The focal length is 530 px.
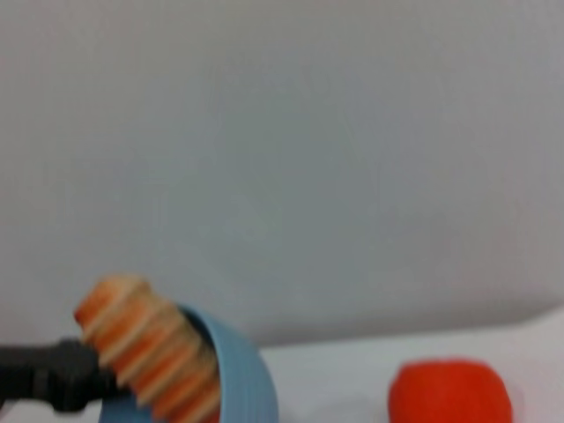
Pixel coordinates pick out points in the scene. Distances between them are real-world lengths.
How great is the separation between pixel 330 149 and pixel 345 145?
1.4 cm

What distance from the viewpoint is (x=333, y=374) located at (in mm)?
495

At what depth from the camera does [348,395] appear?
461 millimetres

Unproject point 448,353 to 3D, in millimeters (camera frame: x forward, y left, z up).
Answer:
(447, -134, -117)

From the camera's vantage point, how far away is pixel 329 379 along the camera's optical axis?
1.611 ft

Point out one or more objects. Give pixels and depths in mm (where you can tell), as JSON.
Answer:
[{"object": "bread", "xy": [148, 346]}, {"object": "bowl", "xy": [242, 382]}, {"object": "toy", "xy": [449, 397], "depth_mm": 338}]

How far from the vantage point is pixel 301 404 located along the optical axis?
18.85 inches

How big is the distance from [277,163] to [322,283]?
0.137 metres

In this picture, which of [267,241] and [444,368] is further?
[267,241]

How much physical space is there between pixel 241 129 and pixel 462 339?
264 mm

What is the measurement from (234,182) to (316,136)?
3.96 inches

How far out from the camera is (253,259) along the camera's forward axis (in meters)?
0.564

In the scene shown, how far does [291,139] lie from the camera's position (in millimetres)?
474

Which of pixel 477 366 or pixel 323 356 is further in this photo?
pixel 323 356

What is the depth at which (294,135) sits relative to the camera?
0.471m

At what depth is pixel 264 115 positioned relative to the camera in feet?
1.547

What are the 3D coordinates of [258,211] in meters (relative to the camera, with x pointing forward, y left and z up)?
(0.525, 0.029, 0.002)
